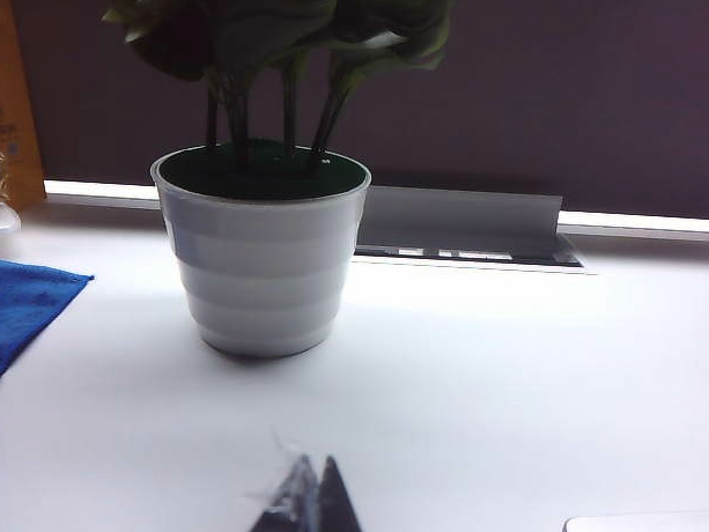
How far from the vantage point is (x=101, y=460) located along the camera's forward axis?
0.309 metres

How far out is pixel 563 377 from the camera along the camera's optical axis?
1.323 feet

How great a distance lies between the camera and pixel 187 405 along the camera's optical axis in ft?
1.166

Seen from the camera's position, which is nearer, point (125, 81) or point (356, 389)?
point (356, 389)

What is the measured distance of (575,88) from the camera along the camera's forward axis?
631mm

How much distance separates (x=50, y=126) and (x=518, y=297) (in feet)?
1.908

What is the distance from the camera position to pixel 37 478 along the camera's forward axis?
296mm

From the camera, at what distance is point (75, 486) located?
0.960ft

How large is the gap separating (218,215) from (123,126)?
0.397 metres

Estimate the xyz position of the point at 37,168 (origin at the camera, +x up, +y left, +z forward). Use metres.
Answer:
(0.120, 0.390, 0.659)

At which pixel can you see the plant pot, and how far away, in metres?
[261, 260], 0.351 metres

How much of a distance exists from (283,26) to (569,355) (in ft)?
1.085

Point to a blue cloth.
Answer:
[21, 307]

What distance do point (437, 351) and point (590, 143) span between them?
0.399 metres

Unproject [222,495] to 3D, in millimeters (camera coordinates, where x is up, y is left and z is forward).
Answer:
(-126, 72, 291)

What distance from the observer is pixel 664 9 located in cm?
59.5

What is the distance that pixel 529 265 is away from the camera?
1.916 ft

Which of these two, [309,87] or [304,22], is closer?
[304,22]

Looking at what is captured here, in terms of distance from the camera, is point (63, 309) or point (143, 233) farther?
point (143, 233)

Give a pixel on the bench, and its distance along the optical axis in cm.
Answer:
(484, 383), 39.2 cm
